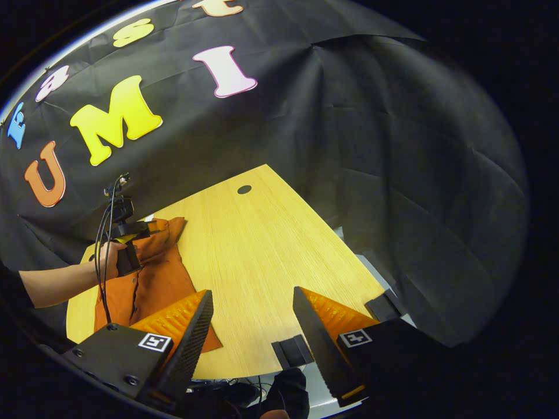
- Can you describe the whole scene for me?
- You are looking through a wide-angle lens at a light wooden table with a piece of orange fabric lying on its left side. Someone's hand reaches in from the left holding a black device with cables, while your own gripper's jaws are open in the foreground. Behind the table hangs a wrinkled black sheet decorated with large colourful letters.
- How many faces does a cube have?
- Six faces
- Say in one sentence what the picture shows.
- A fisheye view shows your gripper's two open jaws in front of a light wooden table with orange fabric on it, a hand holding a black device at the left, and colourful letters on a dark backdrop.
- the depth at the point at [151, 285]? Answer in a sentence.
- Looking through the camera, the point at [151, 285] is about 40.2 centimetres away.
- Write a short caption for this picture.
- A gripper reaches over a wooden table where a hand holds a device above orange fabric.
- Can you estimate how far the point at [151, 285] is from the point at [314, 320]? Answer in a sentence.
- The vector from the point at [314, 320] to the point at [151, 285] has a length of 51.9 centimetres.
